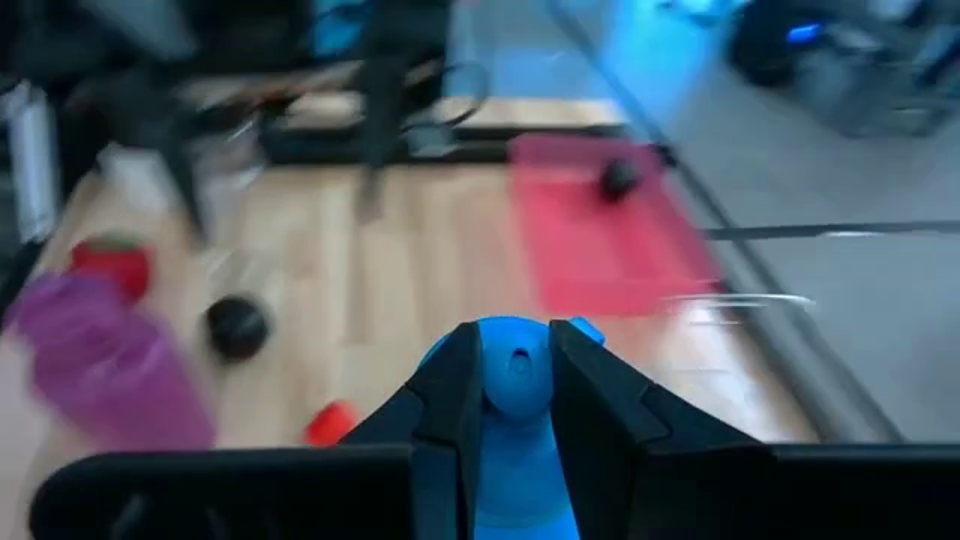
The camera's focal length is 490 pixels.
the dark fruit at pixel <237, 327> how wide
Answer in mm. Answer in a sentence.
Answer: In reality, the dark fruit at pixel <237, 327> is 48 millimeters wide.
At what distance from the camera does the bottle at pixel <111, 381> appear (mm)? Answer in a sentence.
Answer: The image puts the bottle at pixel <111, 381> at a depth of 272 millimeters.
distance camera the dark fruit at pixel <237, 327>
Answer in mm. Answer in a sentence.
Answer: The dark fruit at pixel <237, 327> sits 414 millimeters from the camera.
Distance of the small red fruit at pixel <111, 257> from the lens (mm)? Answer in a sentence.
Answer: Looking through the camera, the small red fruit at pixel <111, 257> is about 428 millimeters away.
